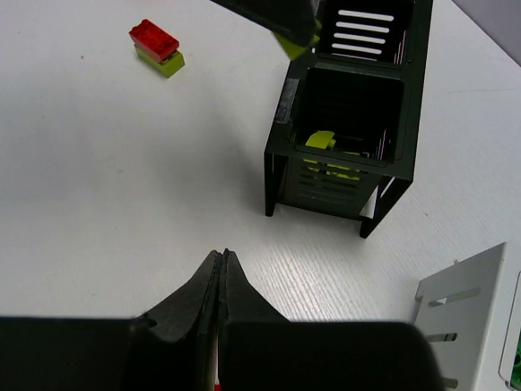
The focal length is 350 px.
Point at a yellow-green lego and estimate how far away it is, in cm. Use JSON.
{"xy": [172, 63], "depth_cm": 45.0}
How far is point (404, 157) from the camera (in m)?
0.25
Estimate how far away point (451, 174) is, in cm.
38.2
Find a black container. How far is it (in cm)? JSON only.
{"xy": [354, 87], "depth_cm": 29.4}
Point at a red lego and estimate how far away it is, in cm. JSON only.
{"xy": [151, 39], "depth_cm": 43.4}
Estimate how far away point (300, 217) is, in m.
0.38
